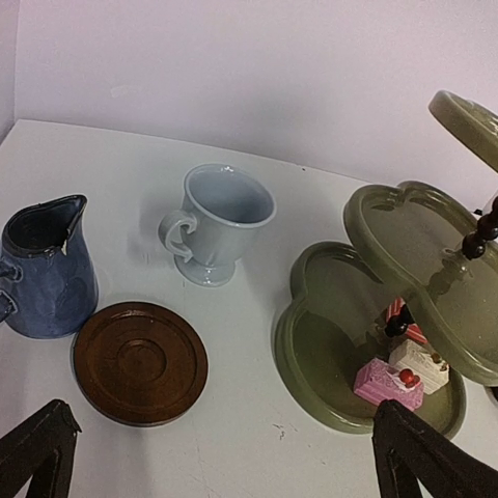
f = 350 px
- Counting pixel columns from the left edge, does the brown saucer at column 140, row 363 come after the middle column?
- No.
- Would a person facing the camera see the dark blue glazed mug at column 42, row 274 to the right of the pale mug at column 217, row 241?
- Yes.
- Cropping away the half of the image with the dark blue glazed mug at column 42, row 274, which half would be kept, left or right?
- Right.
